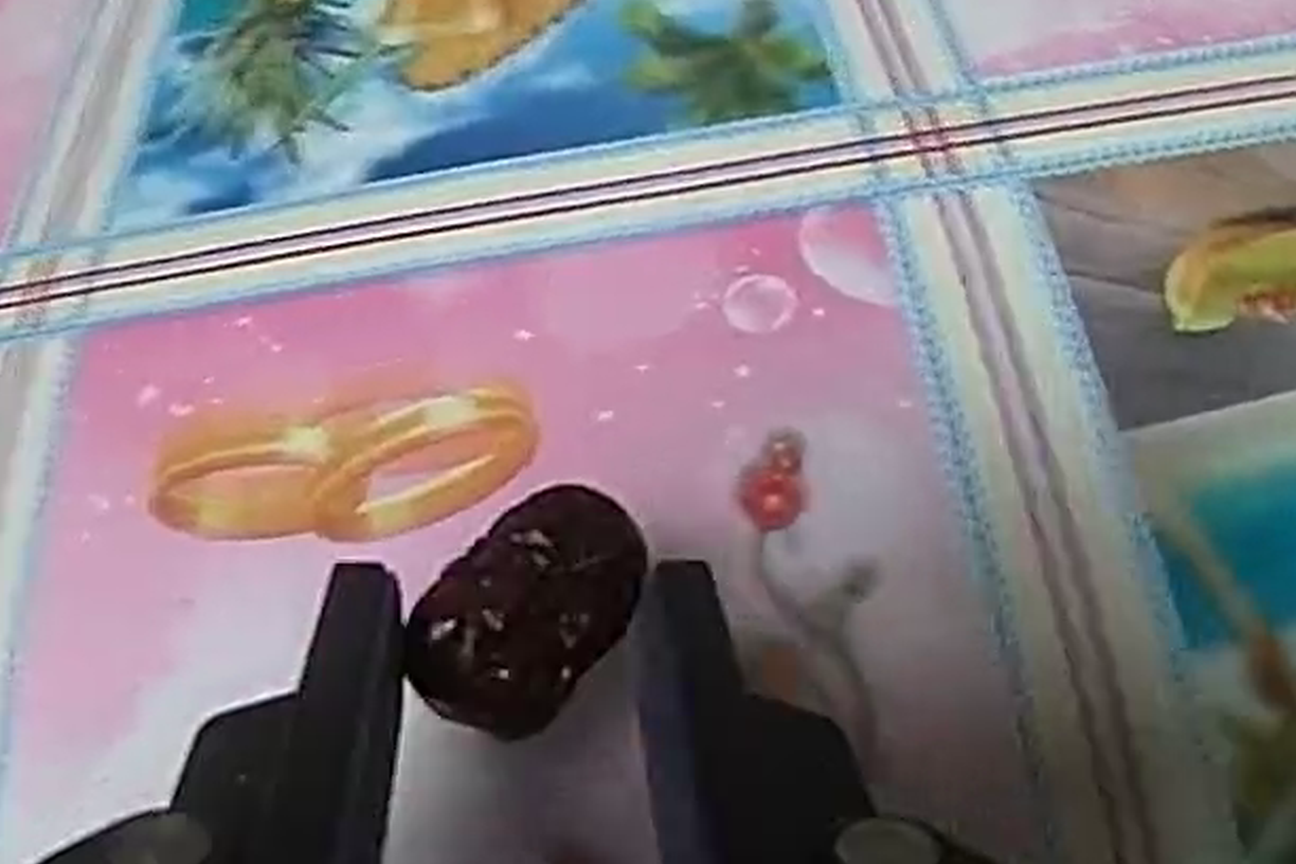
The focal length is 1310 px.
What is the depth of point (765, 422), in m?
0.17
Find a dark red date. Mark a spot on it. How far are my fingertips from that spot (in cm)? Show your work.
Where the fingertips would meet: pixel (520, 642), depth ~ 12.9 cm
Dark red date: pixel (526, 604), depth ~ 12.7 cm
Forward = object depth - fingertip depth = 12.7 - 12.9 = -0.2 cm
Right of the fingertips ~ 0.1 cm
Down from the fingertips ~ -0.5 cm
Total distance = sqrt(forward**2 + right**2 + down**2) = sqrt((-0.2)**2 + 0.1**2 + (-0.5)**2) = 0.5 cm
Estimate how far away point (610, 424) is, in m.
0.17
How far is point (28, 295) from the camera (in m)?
0.21
